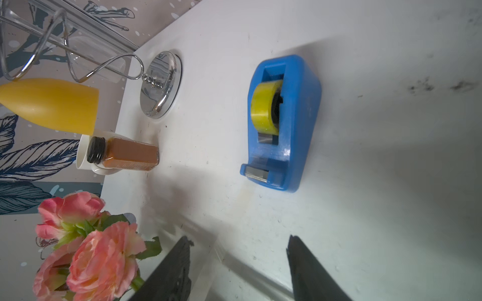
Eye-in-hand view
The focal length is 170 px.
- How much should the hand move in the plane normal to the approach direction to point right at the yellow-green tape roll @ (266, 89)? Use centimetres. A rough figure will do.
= right by 2 and up by 7
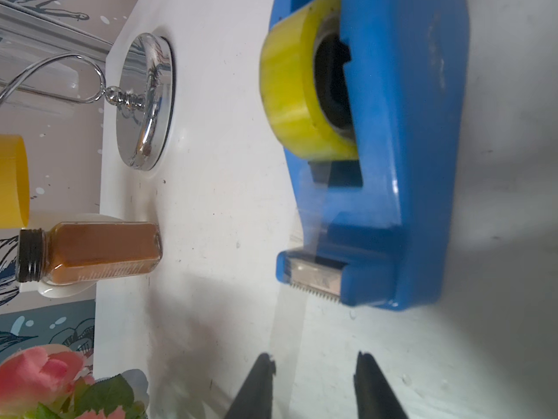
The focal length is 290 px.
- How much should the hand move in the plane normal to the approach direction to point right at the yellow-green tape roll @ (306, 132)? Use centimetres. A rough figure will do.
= left by 0 and up by 7
